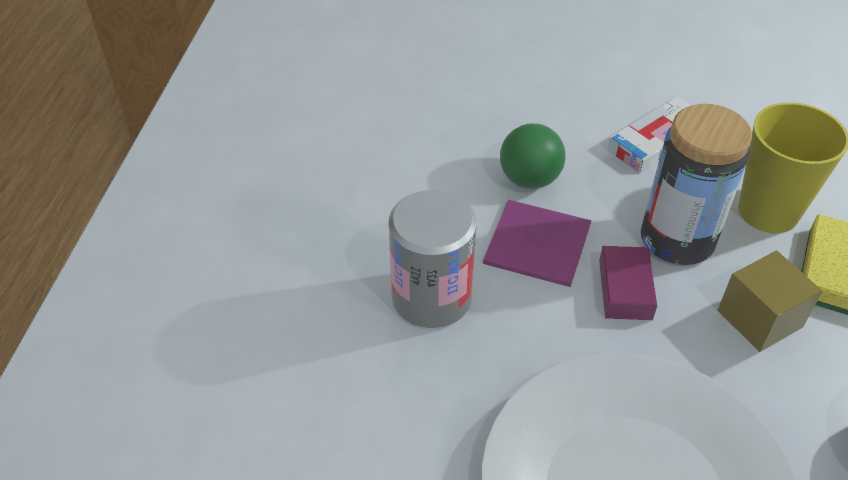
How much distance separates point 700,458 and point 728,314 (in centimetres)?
15.1

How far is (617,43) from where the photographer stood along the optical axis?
3.598 ft

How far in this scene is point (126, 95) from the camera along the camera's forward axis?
2.16 m

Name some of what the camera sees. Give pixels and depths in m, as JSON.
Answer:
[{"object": "ball", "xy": [532, 156], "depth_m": 0.881}, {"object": "box", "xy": [645, 136], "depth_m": 0.953}]

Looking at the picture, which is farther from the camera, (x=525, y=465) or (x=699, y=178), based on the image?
(x=699, y=178)

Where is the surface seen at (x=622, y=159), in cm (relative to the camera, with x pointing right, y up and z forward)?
(21.1, 8.6, 95.5)

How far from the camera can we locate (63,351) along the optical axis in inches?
31.30

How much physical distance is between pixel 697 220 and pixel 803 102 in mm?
317

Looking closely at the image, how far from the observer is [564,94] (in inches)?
40.62

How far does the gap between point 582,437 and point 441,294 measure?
0.546 feet

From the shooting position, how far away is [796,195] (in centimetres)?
83.8

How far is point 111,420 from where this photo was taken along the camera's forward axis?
0.75 metres

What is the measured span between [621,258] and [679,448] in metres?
0.19

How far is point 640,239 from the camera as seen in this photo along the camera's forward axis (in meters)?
0.88

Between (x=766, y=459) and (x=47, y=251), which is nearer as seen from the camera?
(x=766, y=459)

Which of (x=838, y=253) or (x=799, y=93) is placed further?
(x=799, y=93)

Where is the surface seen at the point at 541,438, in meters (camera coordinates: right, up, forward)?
(0.095, -0.161, 0.727)

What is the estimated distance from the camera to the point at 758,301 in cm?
76.7
